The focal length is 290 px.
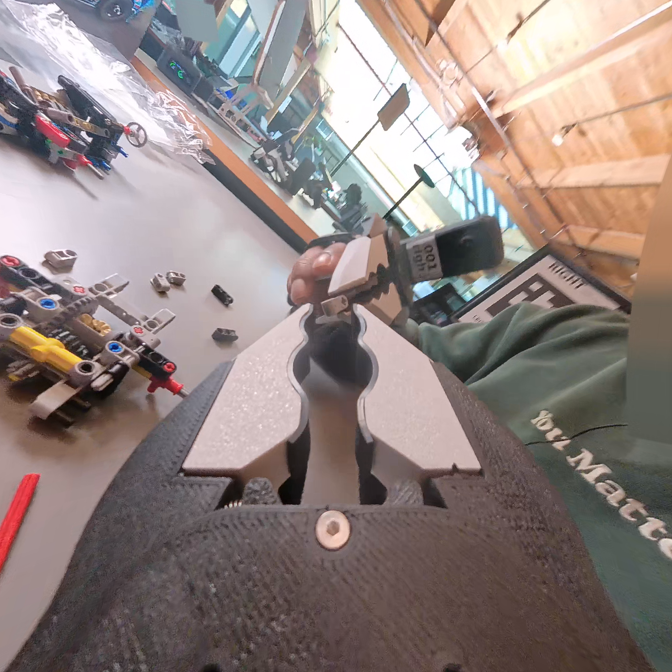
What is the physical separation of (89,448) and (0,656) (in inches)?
2.46

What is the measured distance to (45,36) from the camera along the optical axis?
324mm

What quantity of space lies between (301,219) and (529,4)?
422.4 centimetres

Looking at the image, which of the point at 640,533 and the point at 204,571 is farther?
the point at 640,533

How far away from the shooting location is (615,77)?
2699 mm

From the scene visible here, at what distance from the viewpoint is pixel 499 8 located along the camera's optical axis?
10.041 ft

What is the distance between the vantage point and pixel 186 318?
0.758 feet

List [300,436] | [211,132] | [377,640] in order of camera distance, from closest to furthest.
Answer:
[377,640] → [300,436] → [211,132]

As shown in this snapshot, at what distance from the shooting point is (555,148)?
3850 millimetres

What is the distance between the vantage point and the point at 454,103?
14.128ft

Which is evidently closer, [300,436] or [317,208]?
[300,436]

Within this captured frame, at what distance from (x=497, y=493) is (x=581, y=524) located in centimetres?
19.4

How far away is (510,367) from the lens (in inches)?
12.84

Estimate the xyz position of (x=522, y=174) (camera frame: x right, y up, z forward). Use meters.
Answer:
(2.930, 2.545, 4.502)

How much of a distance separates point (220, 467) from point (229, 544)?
18mm

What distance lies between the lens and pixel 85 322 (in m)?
0.144

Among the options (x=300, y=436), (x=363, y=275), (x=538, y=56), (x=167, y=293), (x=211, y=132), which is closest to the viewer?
(x=300, y=436)

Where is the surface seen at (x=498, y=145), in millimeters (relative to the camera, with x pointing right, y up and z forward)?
(2506, 2939, 4409)

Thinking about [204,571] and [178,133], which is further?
[178,133]

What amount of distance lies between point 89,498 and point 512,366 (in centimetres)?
36.6

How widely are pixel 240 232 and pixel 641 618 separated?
22.02 inches

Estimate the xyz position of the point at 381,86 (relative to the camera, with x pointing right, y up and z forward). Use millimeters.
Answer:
(743, 4145, 4723)

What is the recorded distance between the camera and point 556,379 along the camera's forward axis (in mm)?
280
